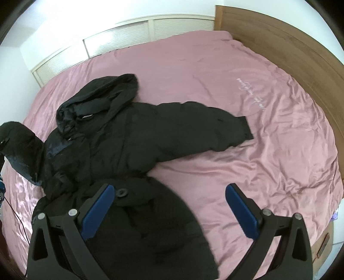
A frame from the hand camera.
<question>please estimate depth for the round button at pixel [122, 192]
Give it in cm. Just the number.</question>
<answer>30.4</answer>
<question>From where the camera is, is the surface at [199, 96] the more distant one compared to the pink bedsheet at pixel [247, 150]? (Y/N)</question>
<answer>Y</answer>
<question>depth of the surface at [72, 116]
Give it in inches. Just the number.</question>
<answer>17.9</answer>
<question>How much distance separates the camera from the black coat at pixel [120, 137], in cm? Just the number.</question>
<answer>41.9</answer>
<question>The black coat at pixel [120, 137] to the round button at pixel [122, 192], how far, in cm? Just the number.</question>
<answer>19.0</answer>
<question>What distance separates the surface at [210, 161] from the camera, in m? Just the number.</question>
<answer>0.388</answer>
